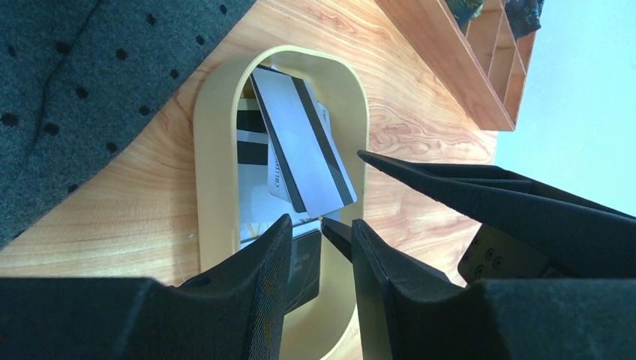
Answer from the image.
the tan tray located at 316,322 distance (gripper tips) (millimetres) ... 116
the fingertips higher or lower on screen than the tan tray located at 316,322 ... higher
